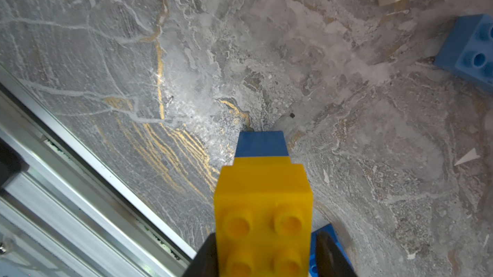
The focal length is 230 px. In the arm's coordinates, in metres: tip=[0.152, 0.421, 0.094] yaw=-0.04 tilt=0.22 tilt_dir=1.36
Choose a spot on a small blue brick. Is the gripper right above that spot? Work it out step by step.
Small blue brick: pixel (487, 54)
Going straight down, the gripper lands at: (272, 246)
Error right in the image ~ 0.138 m
Error up in the image ~ 0.071 m
Image right, in the arm's axes = (cos(yaw), sin(yaw)) = (cos(-0.04), sin(-0.04)) = (0.999, -0.040)
Image up, in the arm's axes = (-sin(yaw), cos(yaw)) = (0.040, 0.999)
Move = error right * image right + error up * image up = 0.138 * (0.999, -0.040) + 0.071 * (0.040, 0.999) = (0.141, 0.065) m
Target = tip + move = (0.152, 0.421) + (0.141, 0.065) = (0.293, 0.486) m
Length of the move = sqrt(0.141**2 + 0.065**2) = 0.155 m
Lined up (within 0.02 m)? 0.155 >= 0.02, so no
